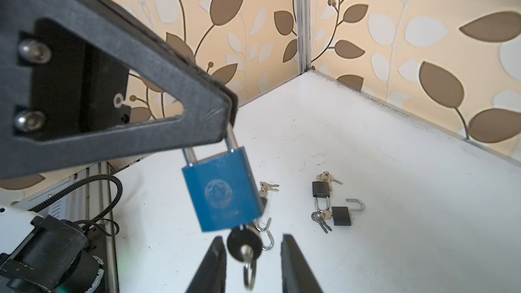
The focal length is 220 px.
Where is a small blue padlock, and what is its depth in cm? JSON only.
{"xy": [220, 179], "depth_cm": 8.0}
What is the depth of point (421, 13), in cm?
48.7
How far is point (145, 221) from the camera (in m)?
0.467
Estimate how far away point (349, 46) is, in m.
0.681
